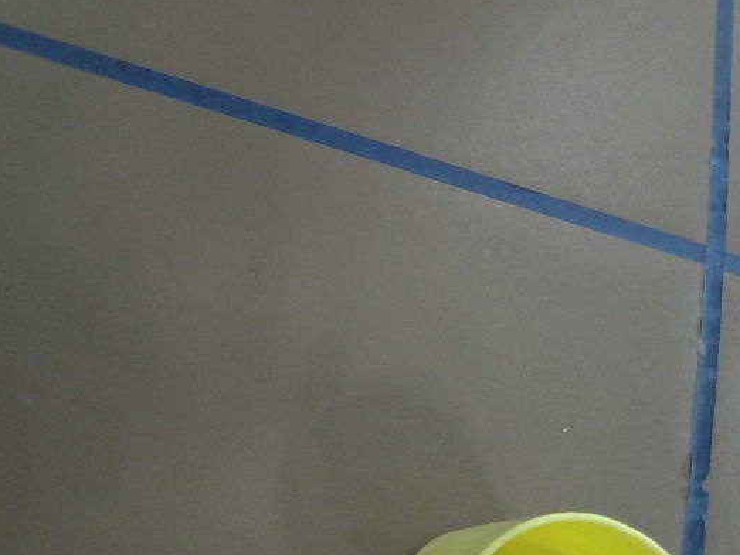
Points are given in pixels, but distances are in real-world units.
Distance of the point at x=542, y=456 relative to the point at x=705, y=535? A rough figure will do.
3 in

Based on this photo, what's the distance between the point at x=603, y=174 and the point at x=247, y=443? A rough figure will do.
8 in

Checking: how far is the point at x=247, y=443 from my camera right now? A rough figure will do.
9 in

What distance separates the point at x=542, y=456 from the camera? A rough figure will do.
10 in

